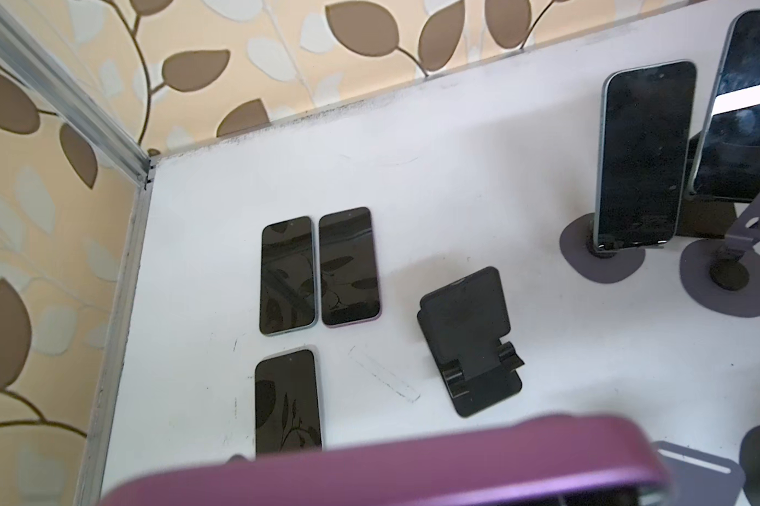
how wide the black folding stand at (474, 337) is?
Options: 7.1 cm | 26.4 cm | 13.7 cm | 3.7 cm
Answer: 7.1 cm
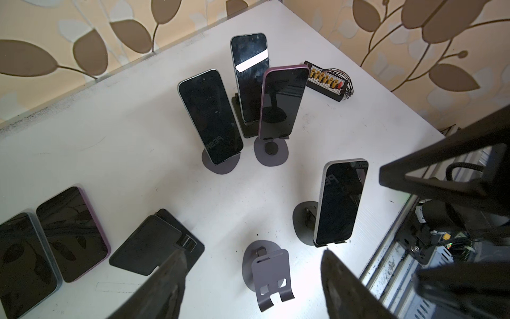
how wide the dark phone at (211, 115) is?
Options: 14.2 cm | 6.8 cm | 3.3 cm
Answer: 6.8 cm
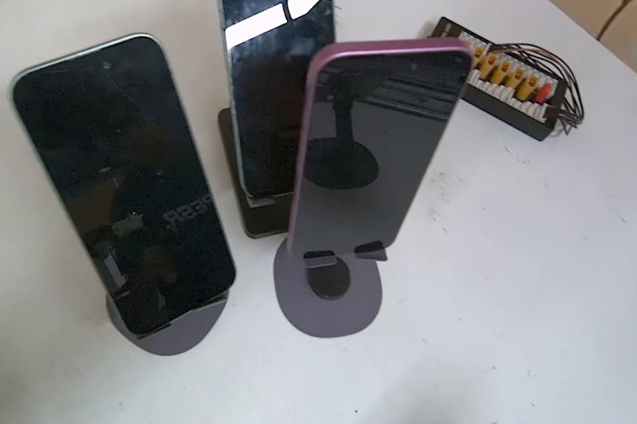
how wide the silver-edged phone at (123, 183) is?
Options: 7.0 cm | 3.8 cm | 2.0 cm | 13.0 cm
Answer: 7.0 cm
